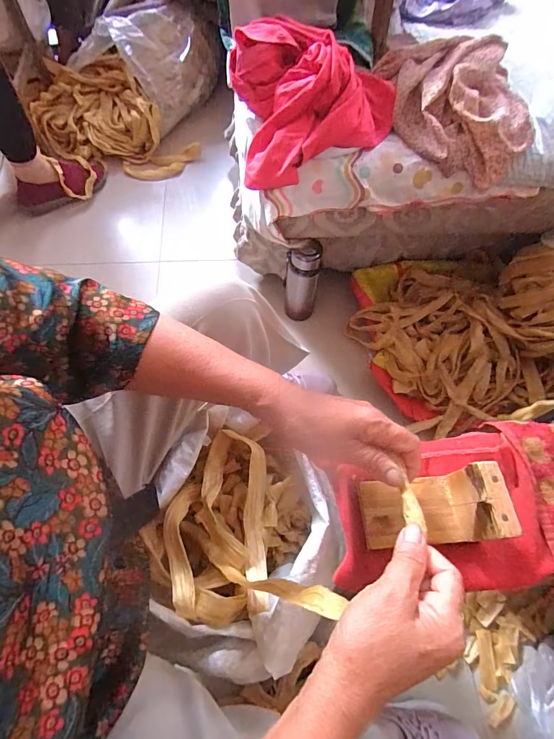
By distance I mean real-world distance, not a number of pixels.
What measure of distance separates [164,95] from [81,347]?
125.6 centimetres

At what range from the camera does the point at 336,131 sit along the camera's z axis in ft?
1.939

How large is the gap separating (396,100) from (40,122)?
1.078 metres

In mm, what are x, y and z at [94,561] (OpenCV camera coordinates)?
(-111, 117, 234)

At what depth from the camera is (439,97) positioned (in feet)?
2.026

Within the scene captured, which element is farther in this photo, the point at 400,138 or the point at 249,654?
the point at 400,138

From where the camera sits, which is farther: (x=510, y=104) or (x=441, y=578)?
(x=510, y=104)

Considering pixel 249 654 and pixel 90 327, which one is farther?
pixel 249 654

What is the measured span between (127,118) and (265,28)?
776 millimetres

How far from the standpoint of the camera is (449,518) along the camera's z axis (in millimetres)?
360

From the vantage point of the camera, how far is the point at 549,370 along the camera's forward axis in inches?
31.56

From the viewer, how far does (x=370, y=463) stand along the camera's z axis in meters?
0.313

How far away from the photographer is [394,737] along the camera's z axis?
55.3 cm

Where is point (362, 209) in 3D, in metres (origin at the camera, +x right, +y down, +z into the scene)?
(0.150, -0.280, 0.668)

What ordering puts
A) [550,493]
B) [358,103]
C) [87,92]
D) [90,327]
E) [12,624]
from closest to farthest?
[12,624], [90,327], [550,493], [358,103], [87,92]

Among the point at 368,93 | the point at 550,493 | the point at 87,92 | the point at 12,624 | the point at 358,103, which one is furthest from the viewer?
the point at 87,92

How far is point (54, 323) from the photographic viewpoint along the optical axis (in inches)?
11.09

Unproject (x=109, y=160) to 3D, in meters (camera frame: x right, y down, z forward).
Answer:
(-0.519, -0.646, 1.183)

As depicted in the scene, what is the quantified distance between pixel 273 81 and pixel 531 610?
3.308 ft

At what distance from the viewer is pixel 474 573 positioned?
1.149 feet

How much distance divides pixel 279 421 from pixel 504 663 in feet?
2.361

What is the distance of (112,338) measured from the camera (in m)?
0.304

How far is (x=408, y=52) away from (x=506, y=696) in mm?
1118
